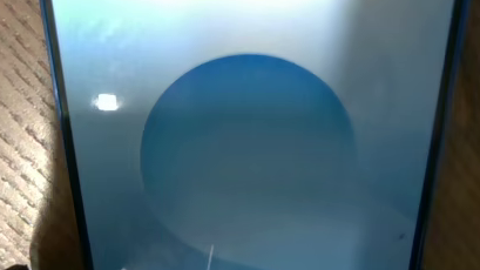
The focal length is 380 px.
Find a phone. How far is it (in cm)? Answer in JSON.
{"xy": [255, 58], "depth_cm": 7.7}
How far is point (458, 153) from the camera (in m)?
0.086
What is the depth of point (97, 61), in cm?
8.0
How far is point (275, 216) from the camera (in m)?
0.089
